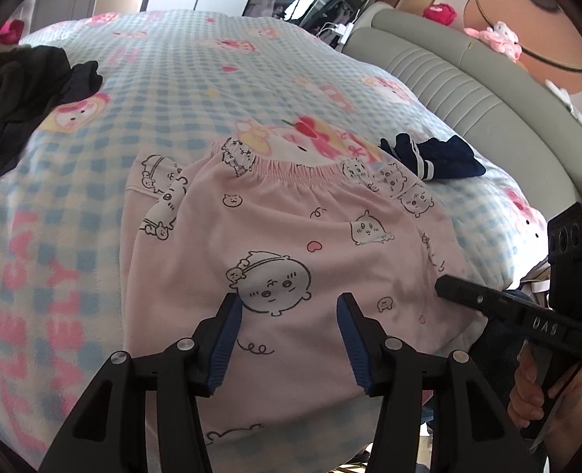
Could you tell me how far apart pixel (209, 90) and the blue-checked blanket at (158, 96) really are? Roughly is fine. 3 in
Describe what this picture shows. Black robotic grippers reach toward a pink garment printed with cartoon characters, which is spread on a bed with blue and white checked bedding, while a person's hand is visible at the right edge.
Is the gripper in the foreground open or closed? Open
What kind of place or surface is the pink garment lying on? A bed with patterned bedding
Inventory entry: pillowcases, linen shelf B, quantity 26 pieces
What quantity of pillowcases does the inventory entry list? 26 pieces
